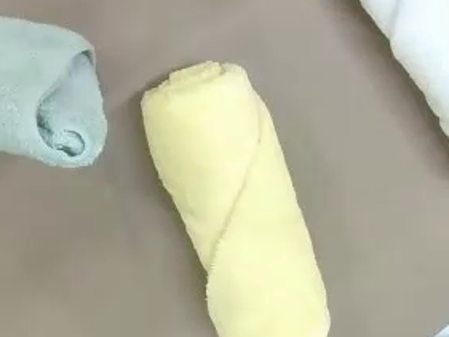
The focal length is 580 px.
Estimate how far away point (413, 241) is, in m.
0.489
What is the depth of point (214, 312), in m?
0.427
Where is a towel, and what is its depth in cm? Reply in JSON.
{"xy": [214, 149], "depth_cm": 37.3}
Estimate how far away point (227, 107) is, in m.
0.367
